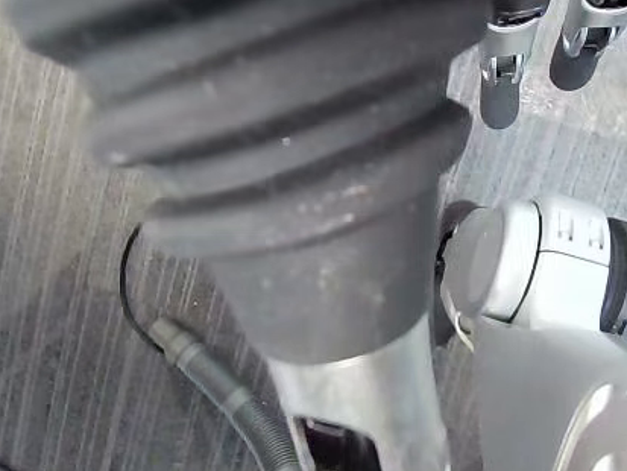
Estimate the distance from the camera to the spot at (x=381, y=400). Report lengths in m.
The spot at (x=381, y=400) sits about 0.066 metres away.

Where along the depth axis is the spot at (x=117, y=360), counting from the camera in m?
0.680 metres from the camera.

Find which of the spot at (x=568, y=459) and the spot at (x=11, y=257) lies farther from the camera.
Looks like the spot at (x=11, y=257).

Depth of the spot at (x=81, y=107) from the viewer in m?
Maybe 0.640 metres.

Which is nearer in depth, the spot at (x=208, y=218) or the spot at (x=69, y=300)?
The closer one is the spot at (x=208, y=218).

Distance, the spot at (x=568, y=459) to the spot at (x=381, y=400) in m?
Straight line: 0.130 metres.

